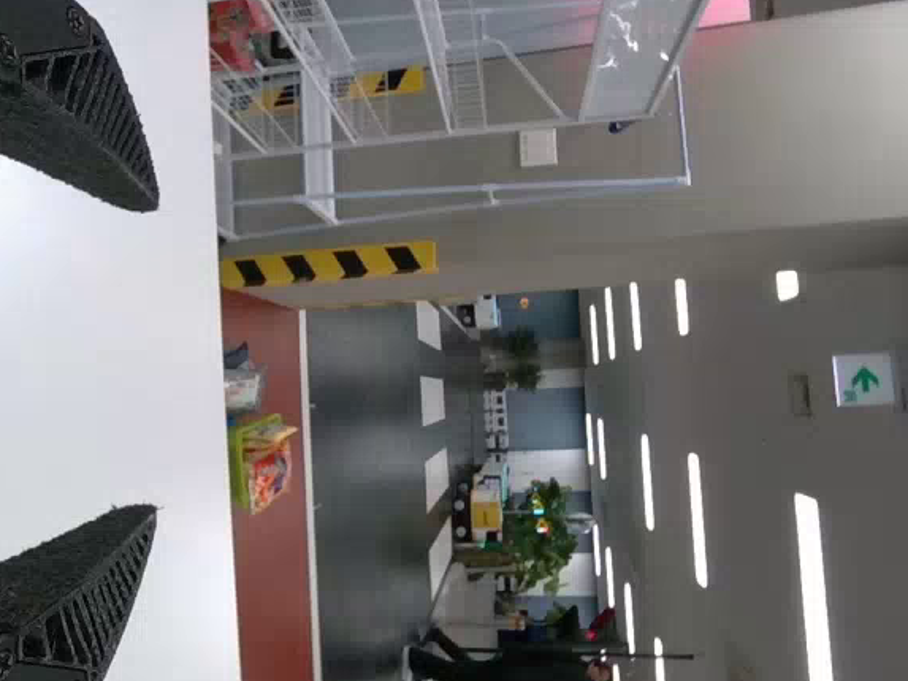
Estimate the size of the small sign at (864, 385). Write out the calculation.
Actual size ≈ 22.7 cm
Edge pixels: (862, 353), (866, 405)
Size in pixels = sqrt((866 - 862)^2 + (405 - 353)^2) = 52 px
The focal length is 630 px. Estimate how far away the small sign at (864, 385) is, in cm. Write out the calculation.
Distance = focal length * actual size / size in pixels = 630 * 22.7 / 52 = 275.0 cm
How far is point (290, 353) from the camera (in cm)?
295.2
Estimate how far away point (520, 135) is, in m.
2.075
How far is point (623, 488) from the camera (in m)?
10.198
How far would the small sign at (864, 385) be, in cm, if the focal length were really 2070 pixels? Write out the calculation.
Distance = focal length * actual size / size in pixels = 2070 * 22.7 / 52 = 903.6 cm
